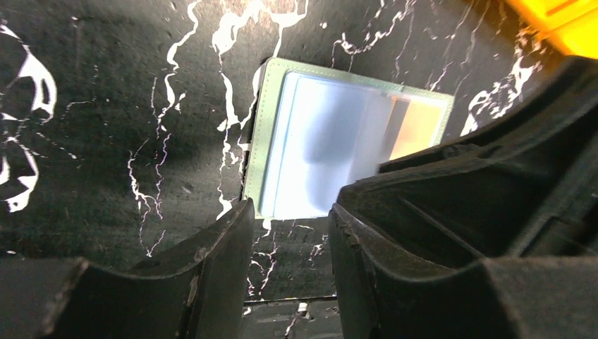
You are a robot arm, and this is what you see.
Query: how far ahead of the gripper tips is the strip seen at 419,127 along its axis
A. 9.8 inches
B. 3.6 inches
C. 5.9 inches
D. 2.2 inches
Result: B.
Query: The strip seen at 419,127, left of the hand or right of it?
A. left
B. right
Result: B.
